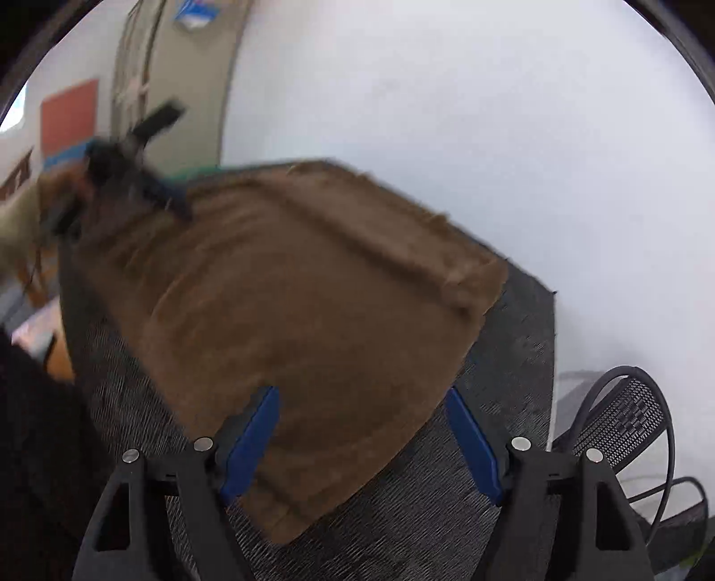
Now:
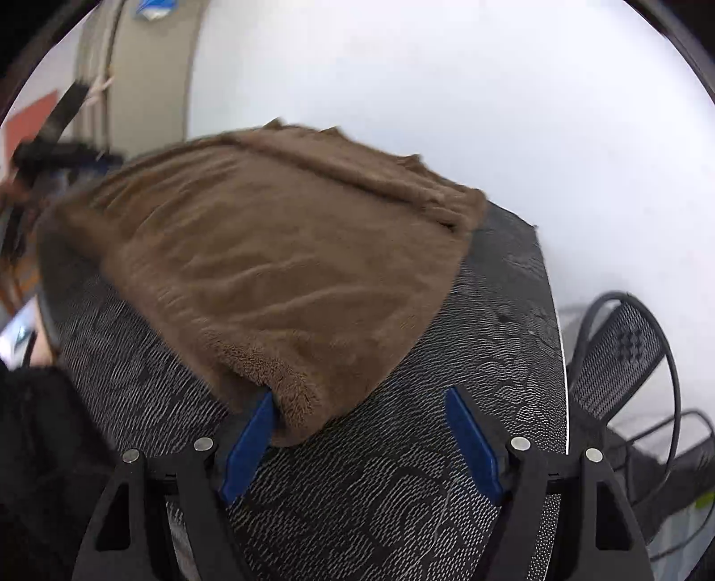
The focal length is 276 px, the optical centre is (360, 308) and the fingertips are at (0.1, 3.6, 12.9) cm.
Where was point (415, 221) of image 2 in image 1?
[429, 305]
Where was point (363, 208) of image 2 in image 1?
[381, 290]
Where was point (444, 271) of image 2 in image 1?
[445, 373]
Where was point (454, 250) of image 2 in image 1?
[461, 343]
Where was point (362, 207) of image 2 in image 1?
[379, 288]
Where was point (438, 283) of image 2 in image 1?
[436, 388]
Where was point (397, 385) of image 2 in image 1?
[394, 473]
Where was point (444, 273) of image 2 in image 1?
[445, 375]
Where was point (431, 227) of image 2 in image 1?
[444, 314]
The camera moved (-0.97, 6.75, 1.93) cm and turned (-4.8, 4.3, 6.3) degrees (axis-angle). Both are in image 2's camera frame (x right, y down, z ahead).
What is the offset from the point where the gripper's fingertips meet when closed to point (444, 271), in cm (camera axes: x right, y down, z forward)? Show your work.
Match in image 1: (445, 373)
Lens distortion: small
Without the rotation = (445, 373) rotated by (4.8, -4.3, -6.3) degrees = (427, 340)
Shift in y = 340 − 271 = 69 px
Pixels from centre = 340 − 308 = 32 px
Depth = (focal length × move down − pixels from centre × move ahead) ÷ shift = (276 × 6.75 − 32 × 1.93) ÷ 69 = (1863 − 61.76) ÷ 69 = 1801.24 ÷ 69 = 26.1 cm
Right of the camera ≈ 8.3 cm
Down from the camera ≈ -3.6 cm
From the fingertips = (right, down, depth) − fingertips = (8.3, -3.6, 26.1) − (0.1, 3.6, 12.9) = (8.2, -7.2, 13.2) cm
Between the fingers? no
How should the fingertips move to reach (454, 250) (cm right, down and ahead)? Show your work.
Match in image 1: (461, 343)
Lens distortion: too large to triangulate
Depth ≈ 31.0 cm
Right of the camera ≈ 11.2 cm
Down from the camera ≈ -7.0 cm
From the fingertips = (right, down, depth) − fingertips = (11.2, -7.0, 31.0) − (0.1, 3.6, 12.9) = (11.1, -10.6, 18.1) cm
Between the fingers? no
